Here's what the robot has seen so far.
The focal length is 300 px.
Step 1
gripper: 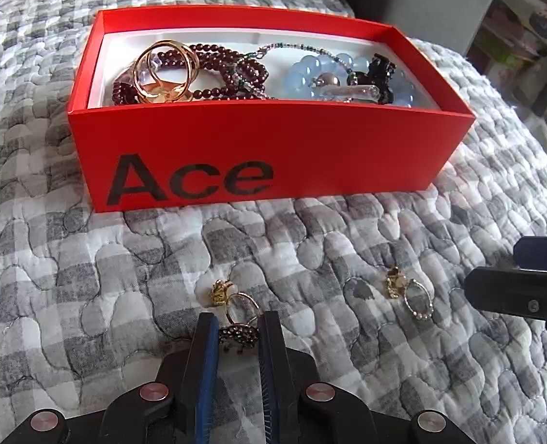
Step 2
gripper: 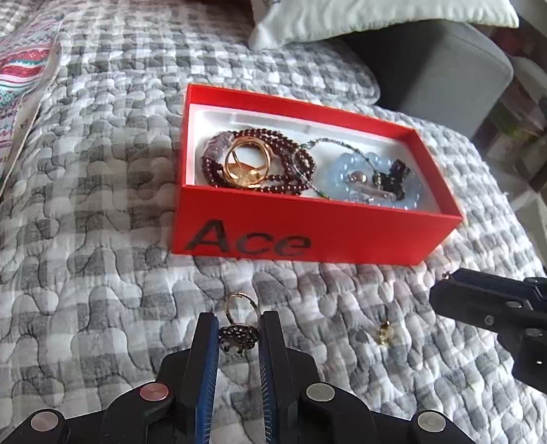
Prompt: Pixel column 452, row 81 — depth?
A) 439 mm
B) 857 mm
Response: A) 439 mm

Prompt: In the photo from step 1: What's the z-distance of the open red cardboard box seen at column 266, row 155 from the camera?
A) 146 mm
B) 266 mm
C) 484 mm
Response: A) 146 mm

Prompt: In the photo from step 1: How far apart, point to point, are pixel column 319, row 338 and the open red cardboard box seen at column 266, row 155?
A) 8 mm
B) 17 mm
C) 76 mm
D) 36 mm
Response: C) 76 mm

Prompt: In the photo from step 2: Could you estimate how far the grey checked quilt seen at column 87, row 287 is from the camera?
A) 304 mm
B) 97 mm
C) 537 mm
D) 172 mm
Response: D) 172 mm

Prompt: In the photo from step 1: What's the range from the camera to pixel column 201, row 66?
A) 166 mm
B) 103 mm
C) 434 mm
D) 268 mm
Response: A) 166 mm

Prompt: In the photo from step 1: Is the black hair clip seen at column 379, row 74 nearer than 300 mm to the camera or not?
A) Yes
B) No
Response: A) Yes

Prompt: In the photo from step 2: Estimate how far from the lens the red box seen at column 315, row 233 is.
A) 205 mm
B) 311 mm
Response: A) 205 mm

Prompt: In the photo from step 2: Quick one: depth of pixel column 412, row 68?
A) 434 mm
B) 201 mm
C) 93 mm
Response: A) 434 mm

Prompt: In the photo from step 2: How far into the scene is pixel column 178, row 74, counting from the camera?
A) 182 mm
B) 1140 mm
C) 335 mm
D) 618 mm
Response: C) 335 mm

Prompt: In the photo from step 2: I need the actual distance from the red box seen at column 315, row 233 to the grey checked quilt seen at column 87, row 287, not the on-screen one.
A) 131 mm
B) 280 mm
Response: A) 131 mm

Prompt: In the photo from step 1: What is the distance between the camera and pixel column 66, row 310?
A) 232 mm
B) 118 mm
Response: B) 118 mm

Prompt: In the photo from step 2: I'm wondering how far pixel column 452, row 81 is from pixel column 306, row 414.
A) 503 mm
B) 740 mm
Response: A) 503 mm

